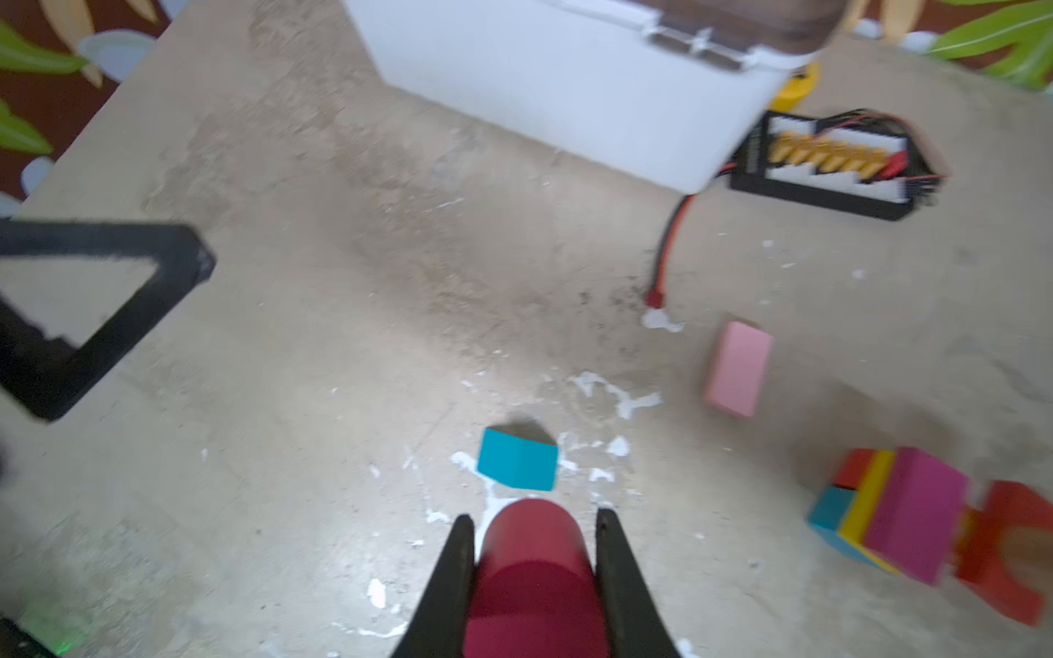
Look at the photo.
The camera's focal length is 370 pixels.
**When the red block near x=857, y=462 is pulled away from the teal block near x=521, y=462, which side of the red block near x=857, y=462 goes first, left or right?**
right

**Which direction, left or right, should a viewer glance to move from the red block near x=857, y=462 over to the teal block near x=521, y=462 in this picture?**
left

